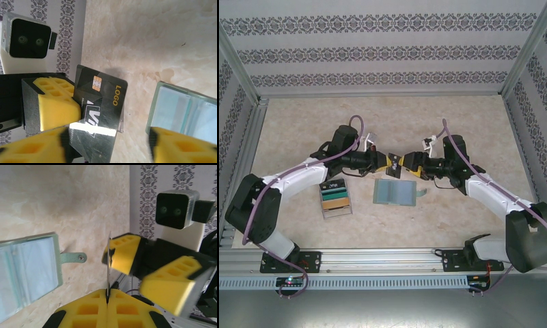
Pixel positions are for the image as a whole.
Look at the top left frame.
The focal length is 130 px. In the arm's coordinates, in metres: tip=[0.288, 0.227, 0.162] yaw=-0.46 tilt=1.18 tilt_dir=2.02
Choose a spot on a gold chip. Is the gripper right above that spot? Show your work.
Gold chip: at (97, 81)
Going straight down, the gripper lands at: (214, 119)
Offset right in the picture ≈ -0.015 m
Offset up in the picture ≈ 0.039 m
Picture right, in the arm's axes = (cos(yaw), sin(yaw)) = (cos(-0.46), sin(-0.46)) = (0.896, -0.444)
Picture up, in the arm's axes = (-sin(yaw), cos(yaw)) = (0.444, 0.896)
Move = offset right × picture right + offset up × picture up = -0.015 × (0.896, -0.444) + 0.039 × (0.444, 0.896) = (0.004, 0.042) m
Target = tip + move = (0.288, 0.227) + (0.004, 0.042) = (0.292, 0.269) m
Distance to move = √(0.004² + 0.042²) = 0.042 m
Lined up (within 0.02 m)? 0.042 ≥ 0.02, so no
